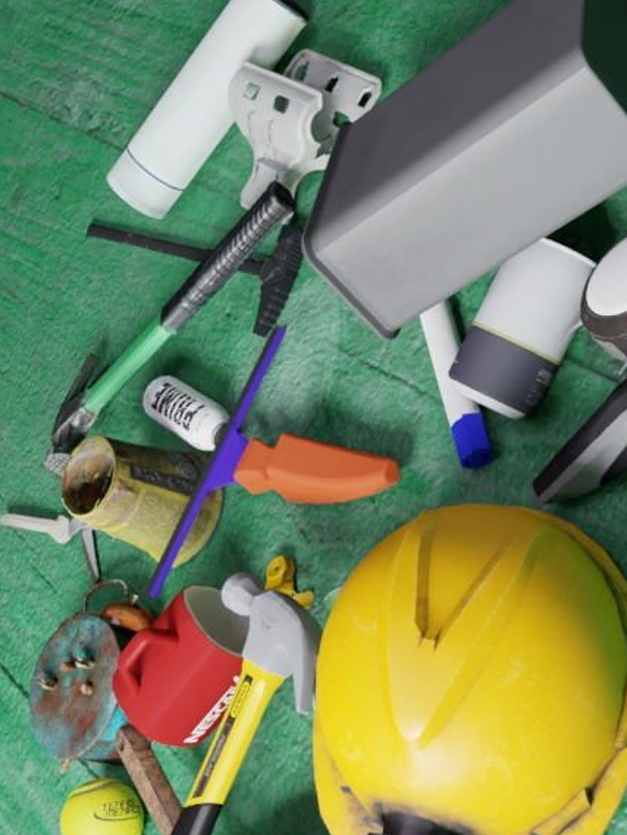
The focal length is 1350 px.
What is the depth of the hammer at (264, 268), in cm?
123.5
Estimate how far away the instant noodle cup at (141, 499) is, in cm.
111.0
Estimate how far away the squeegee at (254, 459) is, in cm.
102.0
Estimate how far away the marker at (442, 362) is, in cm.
95.4
